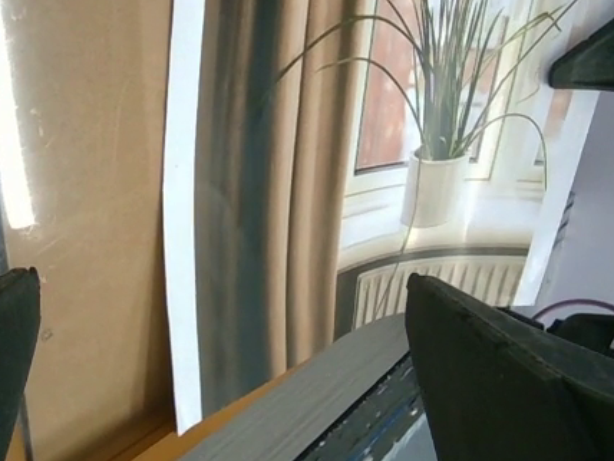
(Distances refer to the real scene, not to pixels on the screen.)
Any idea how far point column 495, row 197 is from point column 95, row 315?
roughly 11.0 inches

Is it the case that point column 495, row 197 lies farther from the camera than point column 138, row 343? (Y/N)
Y

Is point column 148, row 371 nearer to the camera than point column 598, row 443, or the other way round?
point column 598, row 443

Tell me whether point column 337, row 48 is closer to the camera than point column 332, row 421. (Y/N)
Y

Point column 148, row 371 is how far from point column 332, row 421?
roughly 9.8 inches

